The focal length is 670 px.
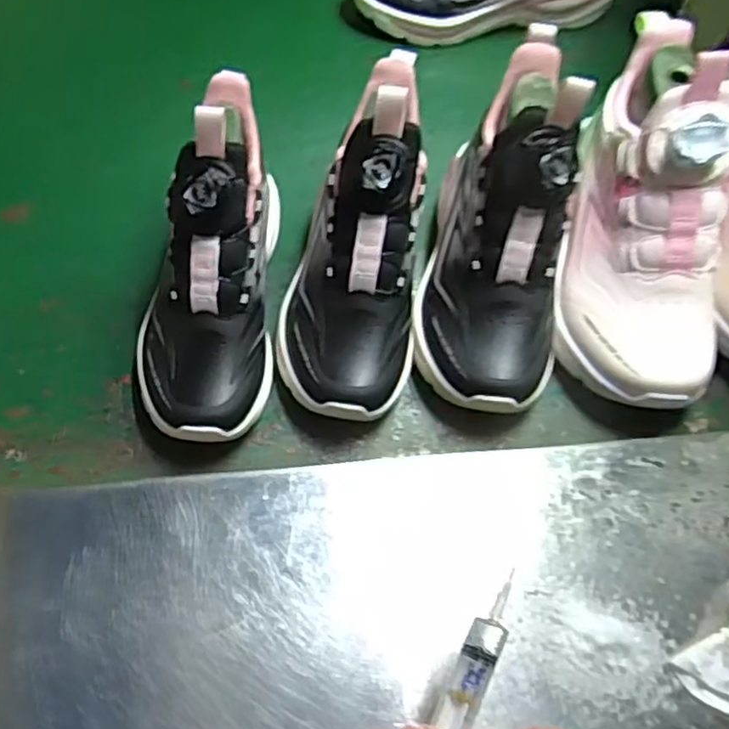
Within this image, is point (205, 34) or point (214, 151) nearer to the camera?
point (214, 151)

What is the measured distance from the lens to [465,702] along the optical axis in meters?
0.290

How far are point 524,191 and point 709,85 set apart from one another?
0.346 ft

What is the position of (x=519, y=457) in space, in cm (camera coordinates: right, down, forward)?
(8.9, 6.0, 42.0)

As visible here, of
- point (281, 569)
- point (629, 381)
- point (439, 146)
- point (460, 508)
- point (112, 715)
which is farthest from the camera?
point (439, 146)

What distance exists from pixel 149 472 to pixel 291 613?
0.137 metres

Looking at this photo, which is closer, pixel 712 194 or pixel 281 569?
pixel 281 569

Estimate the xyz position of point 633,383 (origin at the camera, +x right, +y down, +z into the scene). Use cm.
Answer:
(15.6, 1.7, 44.2)

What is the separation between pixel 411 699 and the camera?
12.89 inches

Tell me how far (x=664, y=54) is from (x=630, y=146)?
6.4 cm

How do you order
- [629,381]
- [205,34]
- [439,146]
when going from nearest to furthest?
1. [629,381]
2. [439,146]
3. [205,34]

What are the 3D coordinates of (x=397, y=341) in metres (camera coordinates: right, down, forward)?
(0.017, -0.011, 0.441)

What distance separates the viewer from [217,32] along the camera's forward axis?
78.3 cm

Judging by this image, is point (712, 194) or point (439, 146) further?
point (439, 146)

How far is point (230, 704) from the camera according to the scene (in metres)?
0.316

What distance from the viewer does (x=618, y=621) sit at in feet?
1.196

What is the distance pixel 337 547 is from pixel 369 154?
0.224m

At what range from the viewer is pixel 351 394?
0.423 m

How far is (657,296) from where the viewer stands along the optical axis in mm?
456

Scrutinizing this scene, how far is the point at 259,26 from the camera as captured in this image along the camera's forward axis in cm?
76.4

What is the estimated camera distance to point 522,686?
0.347 metres

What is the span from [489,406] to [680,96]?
0.198 meters

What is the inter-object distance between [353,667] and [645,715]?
146 mm
